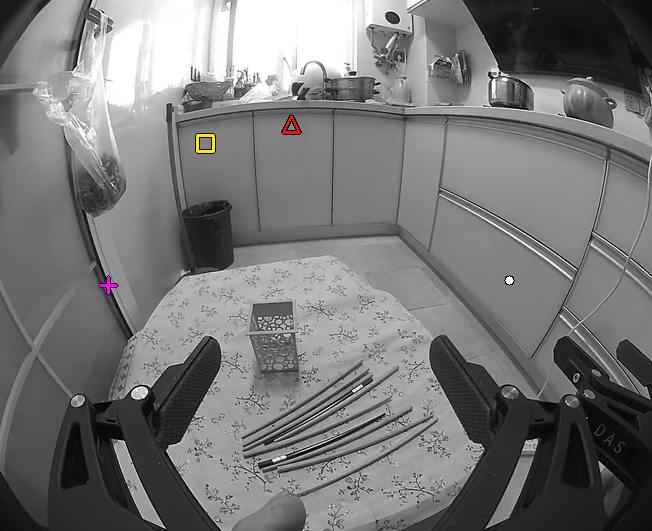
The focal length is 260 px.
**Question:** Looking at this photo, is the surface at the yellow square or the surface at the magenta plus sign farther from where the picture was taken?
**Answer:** the surface at the yellow square

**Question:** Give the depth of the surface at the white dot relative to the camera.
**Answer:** 68.6 cm

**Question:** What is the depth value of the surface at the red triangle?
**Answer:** 113.5 cm

